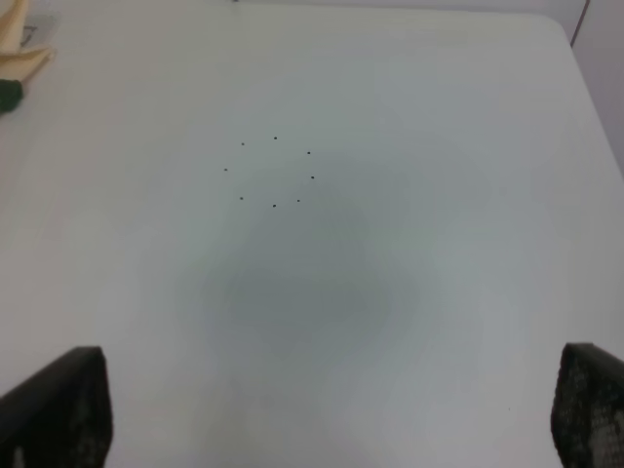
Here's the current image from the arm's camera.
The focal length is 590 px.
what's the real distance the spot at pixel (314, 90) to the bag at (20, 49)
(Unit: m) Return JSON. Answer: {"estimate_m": 0.323}
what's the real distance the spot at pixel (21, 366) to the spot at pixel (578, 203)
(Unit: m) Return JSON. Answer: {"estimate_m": 0.445}
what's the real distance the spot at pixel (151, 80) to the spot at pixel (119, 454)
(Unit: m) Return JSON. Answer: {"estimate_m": 0.384}
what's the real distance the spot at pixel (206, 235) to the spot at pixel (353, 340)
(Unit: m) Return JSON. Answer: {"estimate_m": 0.148}
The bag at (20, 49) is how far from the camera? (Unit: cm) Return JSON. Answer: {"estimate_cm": 64.5}
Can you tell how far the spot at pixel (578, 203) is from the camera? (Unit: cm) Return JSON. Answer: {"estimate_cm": 50.5}
